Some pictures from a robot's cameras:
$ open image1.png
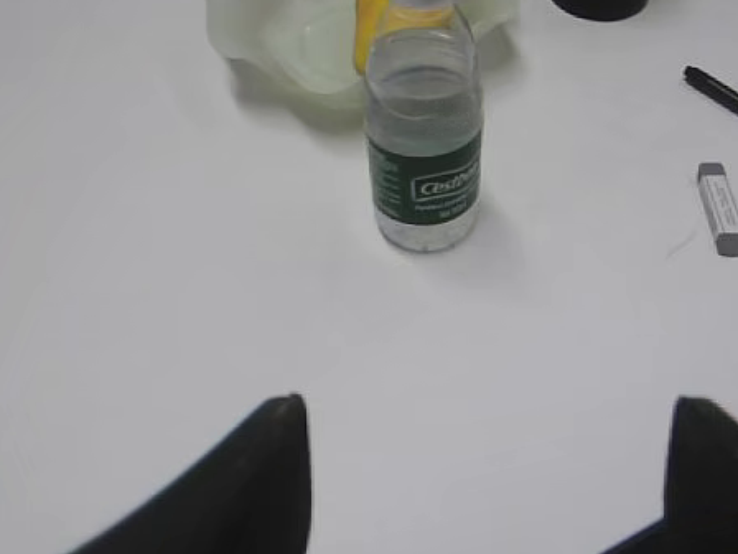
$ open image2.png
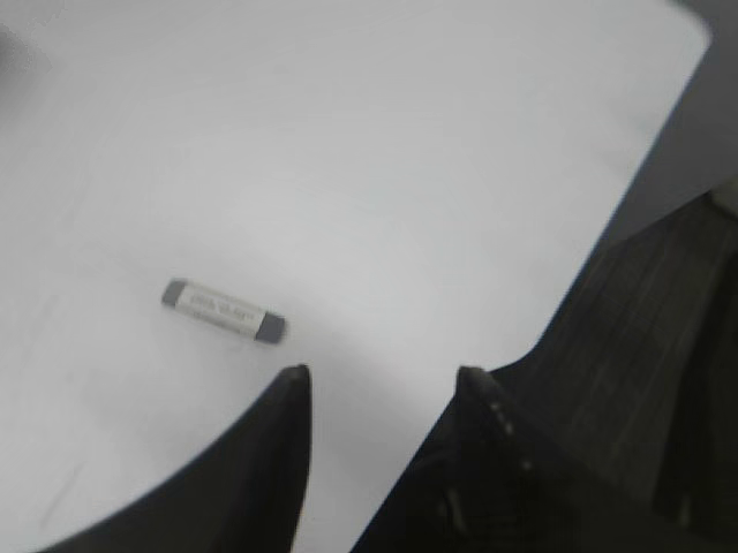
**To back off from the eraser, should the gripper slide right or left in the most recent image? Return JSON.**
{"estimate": "right"}

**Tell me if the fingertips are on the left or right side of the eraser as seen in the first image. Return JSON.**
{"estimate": "left"}

